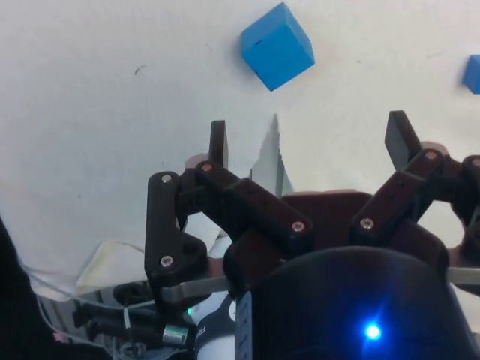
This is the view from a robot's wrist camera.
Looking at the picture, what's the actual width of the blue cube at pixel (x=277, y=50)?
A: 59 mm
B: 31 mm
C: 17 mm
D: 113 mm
A
